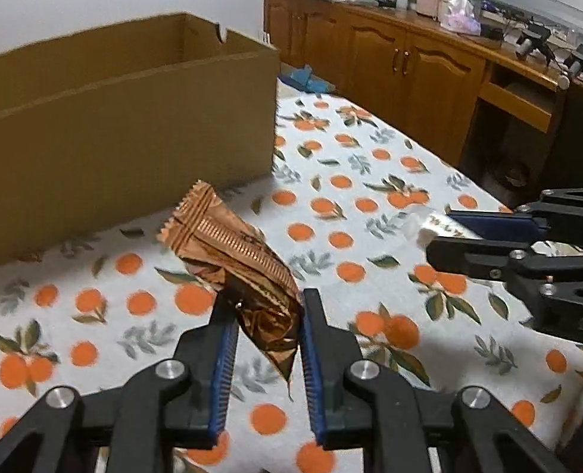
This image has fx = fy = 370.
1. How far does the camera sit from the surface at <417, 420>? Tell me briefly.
2.6 in.
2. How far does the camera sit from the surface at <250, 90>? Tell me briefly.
10.5 in.
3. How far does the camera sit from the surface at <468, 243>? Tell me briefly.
6.5 in.
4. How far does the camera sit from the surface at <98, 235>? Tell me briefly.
10.5 in.
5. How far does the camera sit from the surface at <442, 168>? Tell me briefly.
14.6 in.
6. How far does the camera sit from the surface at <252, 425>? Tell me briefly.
7.0 in.
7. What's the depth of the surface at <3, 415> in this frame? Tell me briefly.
Depth: 5.9 in.
